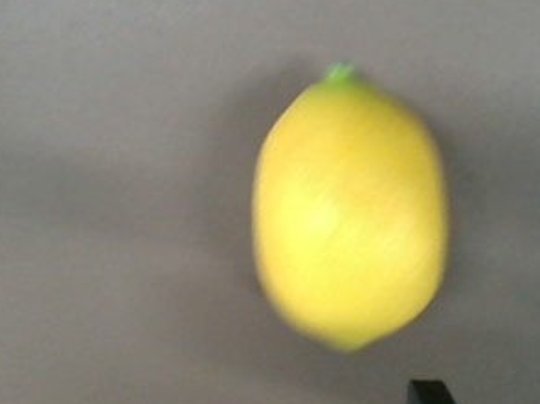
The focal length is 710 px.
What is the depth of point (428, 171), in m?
0.23
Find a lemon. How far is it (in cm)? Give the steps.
Location: (349, 182)
Edge pixels: (252, 207), (447, 207)
Size in pixels = 447 - 252 = 195 px
Actual size: about 6.3 cm
Distance = focal length * actual size / size in pixels = 710 * 6.3 / 195 = 22.9 cm
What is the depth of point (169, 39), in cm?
26.6
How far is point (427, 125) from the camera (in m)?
0.26
